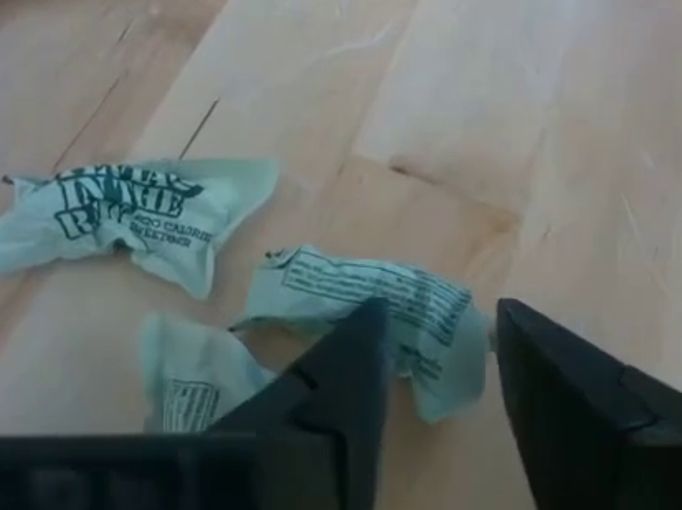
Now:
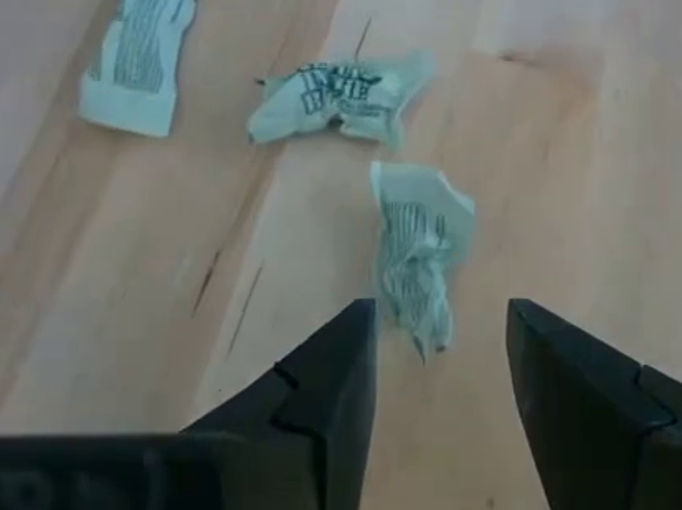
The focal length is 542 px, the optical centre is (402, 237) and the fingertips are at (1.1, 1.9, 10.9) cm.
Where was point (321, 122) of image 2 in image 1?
[94, 249]
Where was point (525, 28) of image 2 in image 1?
[433, 132]
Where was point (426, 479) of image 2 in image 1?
out of view
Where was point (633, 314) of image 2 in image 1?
out of view
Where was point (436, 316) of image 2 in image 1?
out of view
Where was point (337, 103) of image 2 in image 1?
[129, 220]
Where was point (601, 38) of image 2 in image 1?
[533, 156]
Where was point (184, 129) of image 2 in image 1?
out of view
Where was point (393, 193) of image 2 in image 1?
[174, 366]
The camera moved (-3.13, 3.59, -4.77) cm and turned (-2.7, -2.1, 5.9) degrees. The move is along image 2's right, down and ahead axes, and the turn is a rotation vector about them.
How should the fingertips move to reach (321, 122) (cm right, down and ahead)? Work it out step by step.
In image 1: (94, 249)
Lens distortion: small
Without the rotation = (94, 249) rotated by (2.7, 2.1, -5.9) degrees = (122, 253)
Parallax in x = 122 − 321 = -199 px
Pixels from centre = 122 − 402 = -280 px
Depth = (focal length × move right − pixels from centre × move ahead) ÷ parallax = (542 × (-3.13) − (-280) × (-4.77)) ÷ (-199) = (-1696.46 − 1335.6) ÷ (-199) = -3032.06 ÷ (-199) = 15.2 cm
Right of the camera = (x − centre x) × depth ÷ focal length = (321 − 402) × 15.2 ÷ 542 = -2.3 cm
Down from the camera = (y − centre y) × depth ÷ focal length = (122 − 237) × 15.2 ÷ 542 = -3.2 cm
Offset = (right, down, depth) − fingertips = (-2.3, -3.2, 15.2) − (1.1, 1.9, 10.9) = (-3.4, -5.1, 4.3) cm
Would closing now pinch that exact spot? no
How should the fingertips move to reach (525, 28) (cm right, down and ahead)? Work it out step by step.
In image 1: (433, 132)
Lens distortion: small
Without the rotation = (433, 132) rotated by (2.7, 2.1, -5.9) degrees = (441, 101)
Parallax in x = 441 − 525 = -84 px
Pixels from centre = 441 − 402 = 39 px
Depth = (focal length × move right − pixels from centre × move ahead) ÷ parallax = (542 × (-3.13) − 39 × (-4.77)) ÷ (-84) = (-1696.46 − (-186.03)) ÷ (-84) = -1510.43 ÷ (-84) = 18.0 cm
Right of the camera = (x − centre x) × depth ÷ focal length = (525 − 402) × 18.0 ÷ 542 = 4.1 cm
Down from the camera = (y − centre y) × depth ÷ focal length = (28 − 237) × 18.0 ÷ 542 = -6.9 cm
Offset = (right, down, depth) − fingertips = (4.1, -6.9, 18.0) − (1.1, 1.9, 10.9) = (3.0, -8.8, 7.1) cm
Would closing now pinch that exact spot? no
